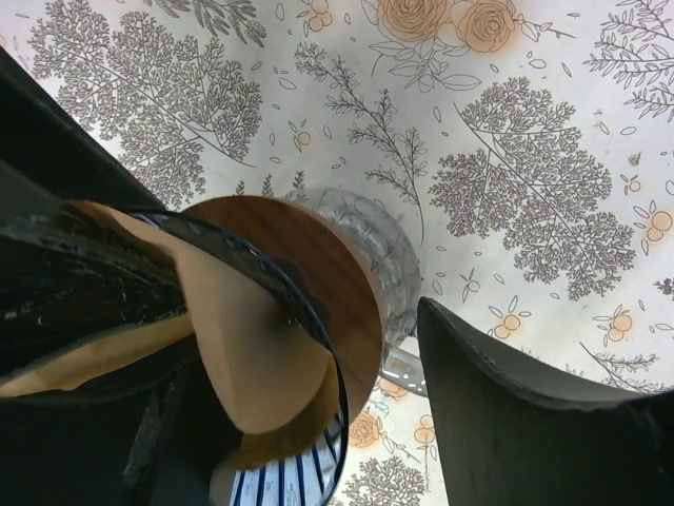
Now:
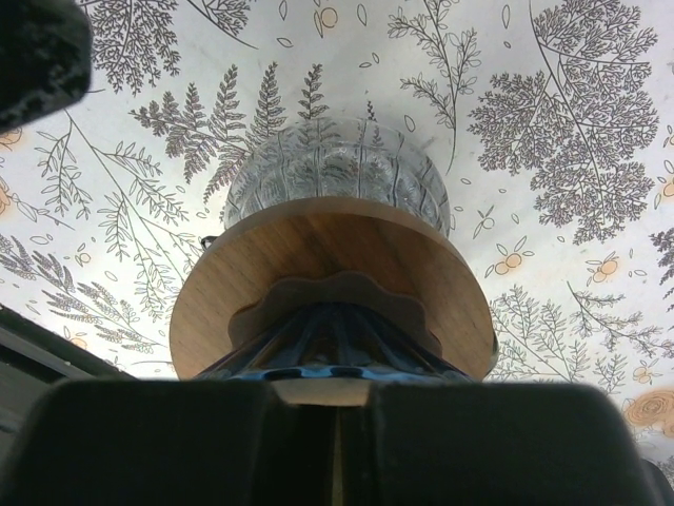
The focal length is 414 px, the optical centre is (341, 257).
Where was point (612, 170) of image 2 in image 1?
[581, 222]
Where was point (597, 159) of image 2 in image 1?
[562, 214]
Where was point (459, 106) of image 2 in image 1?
[418, 186]
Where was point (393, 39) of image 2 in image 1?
[353, 145]
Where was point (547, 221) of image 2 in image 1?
[533, 279]
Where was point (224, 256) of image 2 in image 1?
moved
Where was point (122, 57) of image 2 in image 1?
[169, 187]
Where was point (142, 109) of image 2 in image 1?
hidden
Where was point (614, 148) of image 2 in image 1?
[575, 201]
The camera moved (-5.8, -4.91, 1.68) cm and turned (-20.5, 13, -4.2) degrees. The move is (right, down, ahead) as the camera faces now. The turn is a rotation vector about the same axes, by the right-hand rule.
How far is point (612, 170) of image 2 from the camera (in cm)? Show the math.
Same point in image 1: (581, 222)
Lens distortion: small
Corrected for the turn = (581, 222) rotated by (20.5, -13, 4.2) degrees = (490, 88)
Parallax in x = 490 - 612 = -122 px
Pixels from centre = 490 - 341 = 149 px
Depth = (focal length * move right - pixels from centre * move ahead) / parallax = (414 * (-5.8) - 149 * 1.68) / (-122) = (-2401.2 - 250.32) / (-122) = -2651.52 / (-122) = 21.7 cm
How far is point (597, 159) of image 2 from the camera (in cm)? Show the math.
Same point in image 1: (562, 214)
Lens distortion: small
Corrected for the turn = (562, 214) rotated by (20.5, -13, 4.2) degrees = (475, 77)
Parallax in x = 475 - 597 = -122 px
Pixels from centre = 475 - 341 = 134 px
Depth = (focal length * move right - pixels from centre * move ahead) / parallax = (414 * (-5.8) - 134 * 1.68) / (-122) = (-2401.2 - 225.12) / (-122) = -2626.32 / (-122) = 21.5 cm
